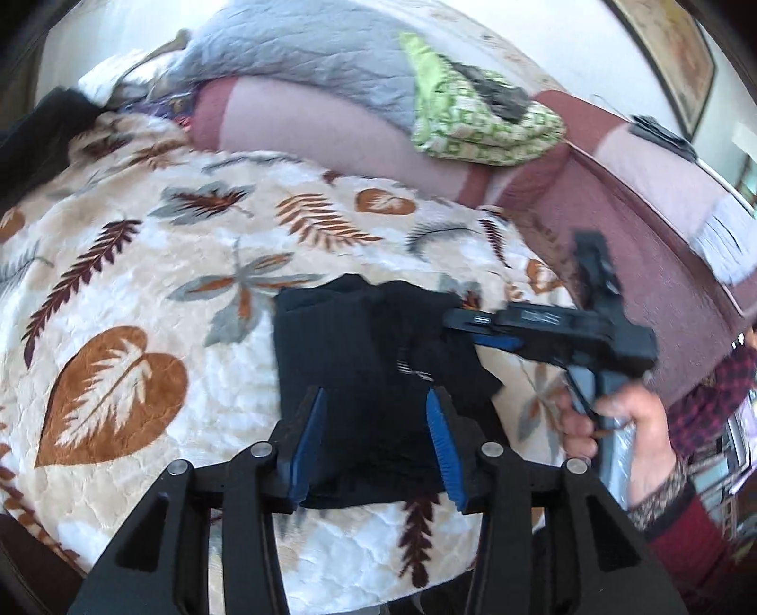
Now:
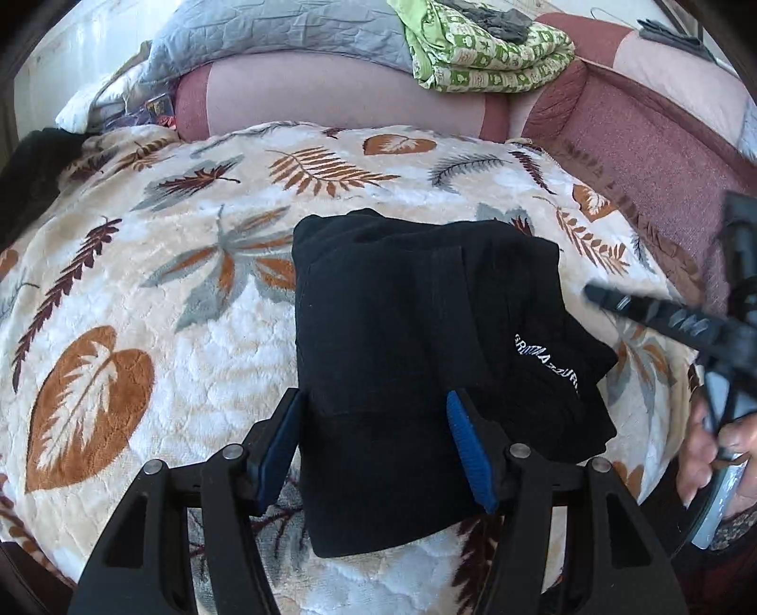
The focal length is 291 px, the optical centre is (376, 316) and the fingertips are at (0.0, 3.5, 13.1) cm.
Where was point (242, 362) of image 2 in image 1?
[261, 379]
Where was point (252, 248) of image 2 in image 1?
[265, 286]
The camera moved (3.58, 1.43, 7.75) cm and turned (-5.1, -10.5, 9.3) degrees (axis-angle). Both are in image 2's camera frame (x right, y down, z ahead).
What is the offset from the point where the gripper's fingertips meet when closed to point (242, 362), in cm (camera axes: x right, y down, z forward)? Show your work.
In image 1: (261, 379)
Lens distortion: small
Without the rotation = (261, 379) rotated by (5.1, 10.5, -9.3) degrees = (329, 362)
Parallax in x = 329 - 242 = 87 px
Pixels from centre = 329 - 376 = -47 px
Depth = (focal length * move right - pixels from centre * move ahead) / parallax = (291 * 3.58 - (-47) * 7.75) / 87 = (1041.78 - (-364.25)) / 87 = 1406.03 / 87 = 16.2 cm
Right of the camera ≈ -8.3 cm
Down from the camera ≈ 2.8 cm
From the fingertips = (right, down, depth) - fingertips = (-8.3, 2.8, 16.2) - (0.0, 3.5, 13.1) = (-8.3, -0.7, 3.1) cm
Between the fingers? no
